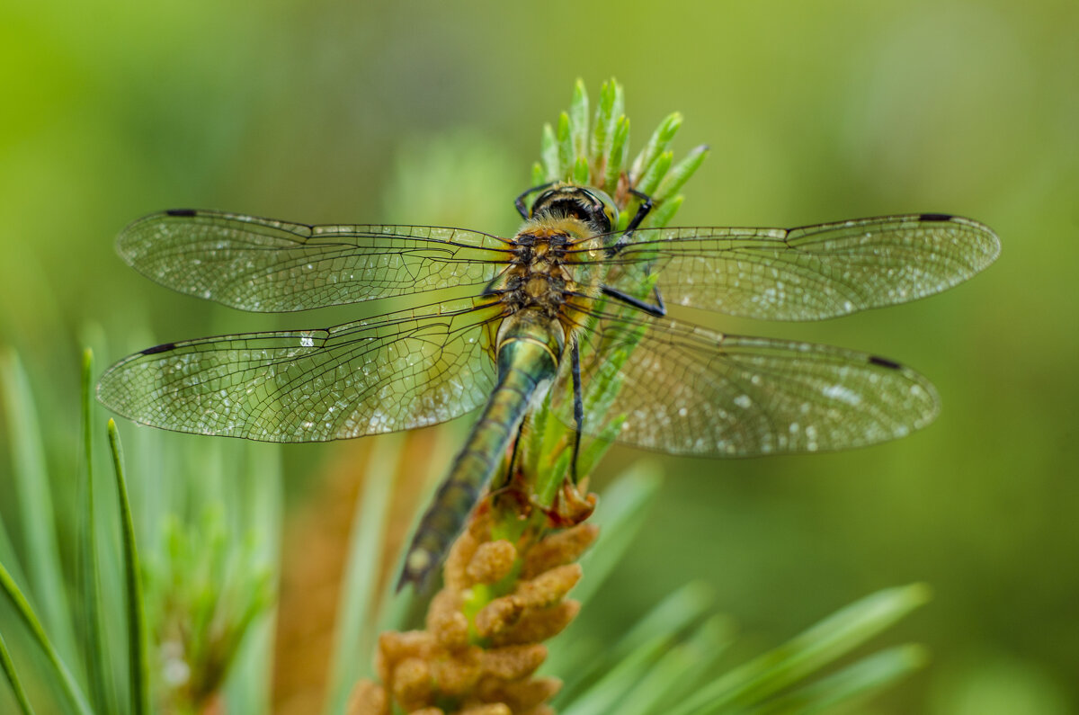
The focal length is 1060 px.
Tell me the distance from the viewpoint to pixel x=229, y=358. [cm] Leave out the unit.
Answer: 8.1
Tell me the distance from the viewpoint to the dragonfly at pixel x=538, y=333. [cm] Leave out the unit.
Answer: 8.7
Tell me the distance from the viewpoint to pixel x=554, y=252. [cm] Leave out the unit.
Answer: 8.8
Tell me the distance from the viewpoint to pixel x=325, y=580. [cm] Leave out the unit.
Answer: 7.8
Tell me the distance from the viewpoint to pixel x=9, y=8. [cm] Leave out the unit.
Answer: 11.2
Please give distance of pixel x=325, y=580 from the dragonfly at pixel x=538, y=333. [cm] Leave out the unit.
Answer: 2.6
